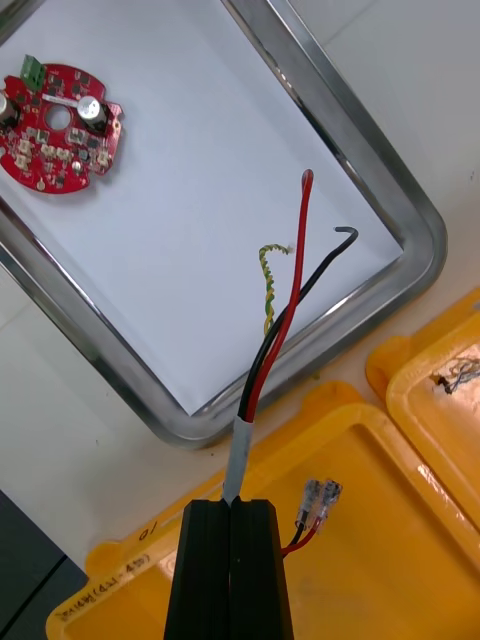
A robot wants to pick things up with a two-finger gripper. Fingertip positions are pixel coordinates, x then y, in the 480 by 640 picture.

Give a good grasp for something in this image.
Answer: [[283, 221], [320, 226]]

